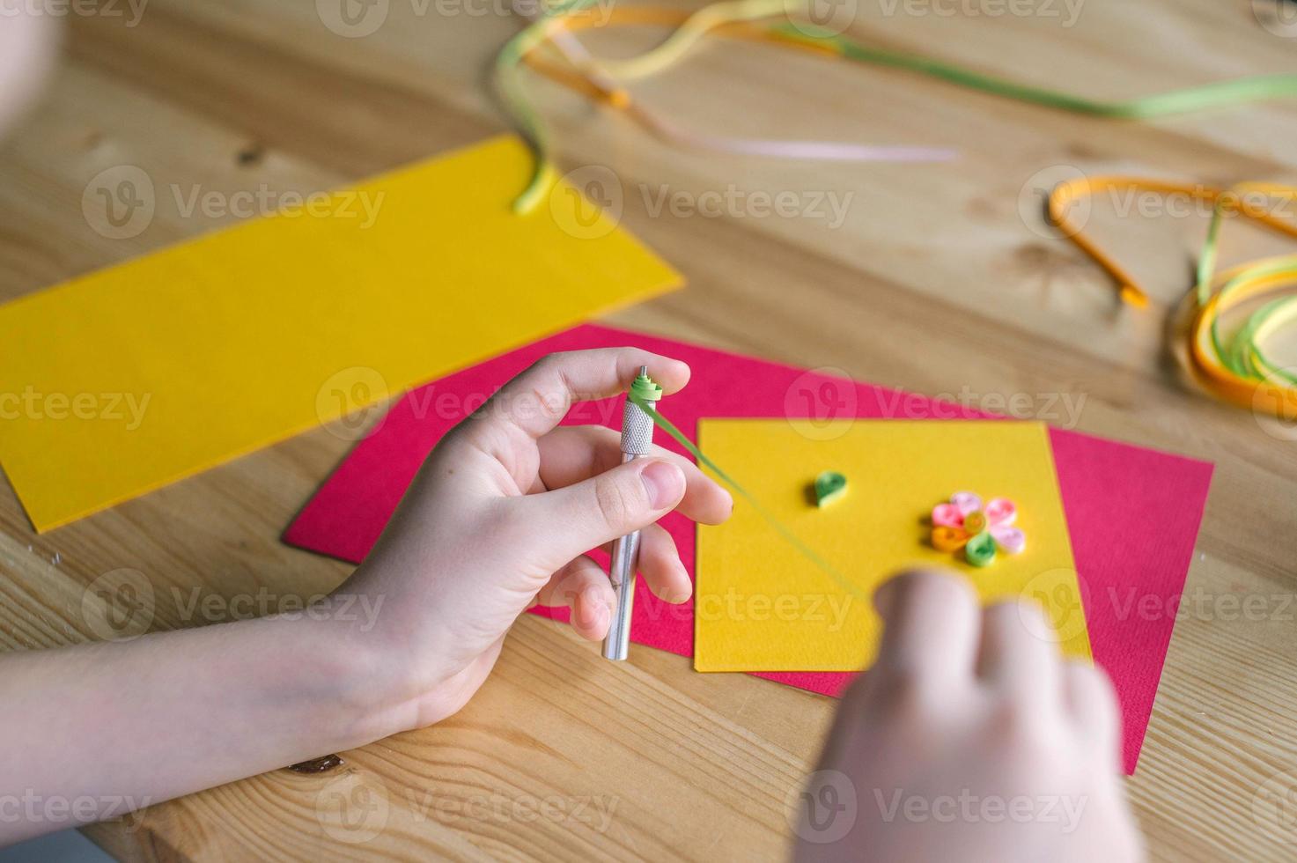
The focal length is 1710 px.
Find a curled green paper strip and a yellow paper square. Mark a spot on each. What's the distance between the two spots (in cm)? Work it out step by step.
Curled green paper strip: at (751, 500), depth ≈ 50.8 cm
Yellow paper square: at (865, 532), depth ≈ 49.7 cm
Gap across the image ≈ 3.4 cm
Depth gap = 50.8 - 49.7 = 1.1 cm
Distance = √(gap across the image² + depth gap²) = √(3.4² + 1.1²) = 3.6 cm
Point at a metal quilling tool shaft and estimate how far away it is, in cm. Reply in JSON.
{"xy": [632, 540], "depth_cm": 46.6}
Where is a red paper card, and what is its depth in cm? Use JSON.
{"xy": [1094, 487], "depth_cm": 51.2}
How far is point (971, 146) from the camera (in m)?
0.658
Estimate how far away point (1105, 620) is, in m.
0.473
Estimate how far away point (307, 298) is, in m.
0.584
